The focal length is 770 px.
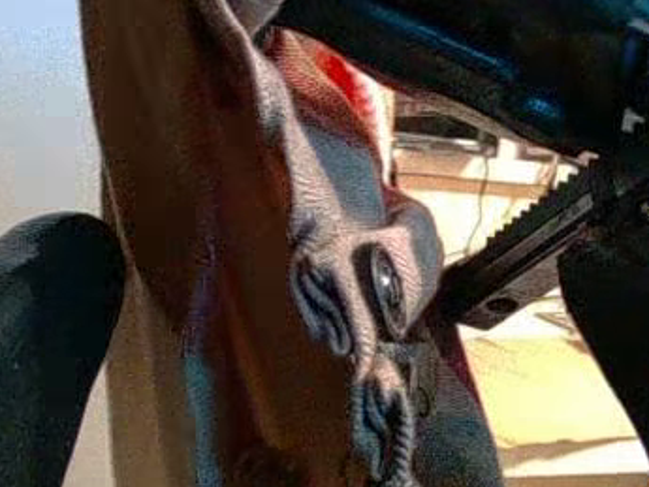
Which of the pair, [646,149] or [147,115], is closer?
[147,115]

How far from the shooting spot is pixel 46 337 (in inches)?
3.03

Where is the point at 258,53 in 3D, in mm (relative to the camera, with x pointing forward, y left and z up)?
(75, 7, 19)

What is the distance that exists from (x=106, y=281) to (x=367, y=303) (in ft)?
0.114

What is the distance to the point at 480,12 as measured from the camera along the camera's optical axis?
9.3cm

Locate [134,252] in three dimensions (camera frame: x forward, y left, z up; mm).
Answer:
(93, 23, -1)

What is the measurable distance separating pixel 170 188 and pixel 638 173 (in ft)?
0.212

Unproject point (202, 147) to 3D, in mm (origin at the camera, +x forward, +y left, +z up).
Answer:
(80, 13, 10)

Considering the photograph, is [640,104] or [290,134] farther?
[640,104]

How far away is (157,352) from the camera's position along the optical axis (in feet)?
0.309

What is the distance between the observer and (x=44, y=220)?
9.2cm

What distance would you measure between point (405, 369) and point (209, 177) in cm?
2.8

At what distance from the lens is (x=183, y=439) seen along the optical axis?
9.3 centimetres

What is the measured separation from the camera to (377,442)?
2.84 inches

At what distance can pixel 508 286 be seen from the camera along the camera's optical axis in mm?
137

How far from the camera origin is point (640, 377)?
0.088 metres

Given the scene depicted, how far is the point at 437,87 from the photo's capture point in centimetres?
9.9

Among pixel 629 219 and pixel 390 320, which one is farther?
pixel 629 219

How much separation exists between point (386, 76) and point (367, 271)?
1.25 inches

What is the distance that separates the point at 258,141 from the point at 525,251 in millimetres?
69
